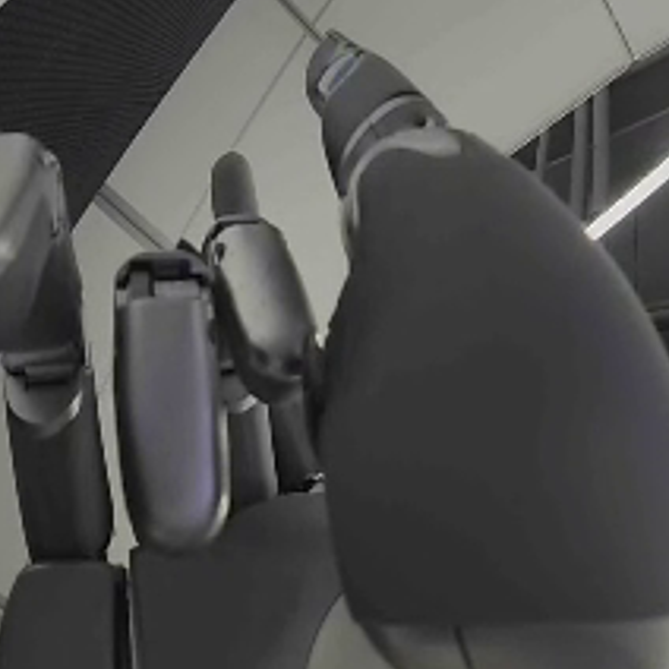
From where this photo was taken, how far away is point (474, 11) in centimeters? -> 134.4 centimetres
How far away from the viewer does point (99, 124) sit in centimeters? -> 55.2 centimetres
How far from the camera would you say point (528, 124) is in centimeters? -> 152.5 centimetres
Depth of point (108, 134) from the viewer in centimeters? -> 63.1 centimetres
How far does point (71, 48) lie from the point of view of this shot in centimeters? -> 31.6 centimetres
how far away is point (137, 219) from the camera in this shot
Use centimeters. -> 118.7 centimetres
